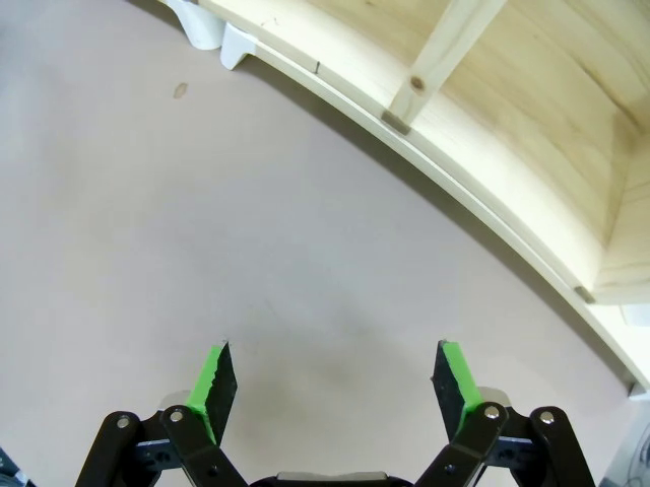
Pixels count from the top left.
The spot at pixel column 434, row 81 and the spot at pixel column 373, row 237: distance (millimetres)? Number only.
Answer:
131
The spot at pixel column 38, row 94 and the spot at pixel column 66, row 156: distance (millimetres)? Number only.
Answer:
91
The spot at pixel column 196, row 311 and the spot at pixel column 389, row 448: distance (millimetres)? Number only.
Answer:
178
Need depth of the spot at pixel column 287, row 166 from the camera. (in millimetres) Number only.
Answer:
274
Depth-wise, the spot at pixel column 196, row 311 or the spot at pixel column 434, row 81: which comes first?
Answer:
spot at pixel column 434, row 81
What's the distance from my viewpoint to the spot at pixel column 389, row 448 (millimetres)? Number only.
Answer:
253
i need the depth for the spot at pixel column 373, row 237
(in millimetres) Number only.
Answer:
275
